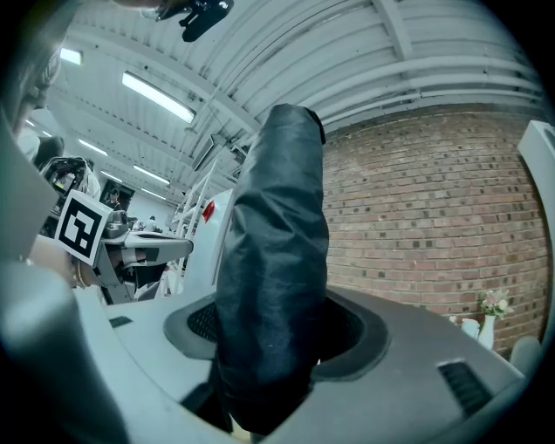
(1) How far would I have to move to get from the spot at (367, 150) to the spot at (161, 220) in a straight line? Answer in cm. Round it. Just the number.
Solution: 626
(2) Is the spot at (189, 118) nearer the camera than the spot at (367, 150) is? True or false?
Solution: false
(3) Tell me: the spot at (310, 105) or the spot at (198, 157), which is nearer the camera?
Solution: spot at (310, 105)
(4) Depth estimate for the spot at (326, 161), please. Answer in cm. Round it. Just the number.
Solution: 115
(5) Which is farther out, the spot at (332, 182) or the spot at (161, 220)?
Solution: spot at (161, 220)
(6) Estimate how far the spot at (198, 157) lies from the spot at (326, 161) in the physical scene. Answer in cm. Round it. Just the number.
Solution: 232
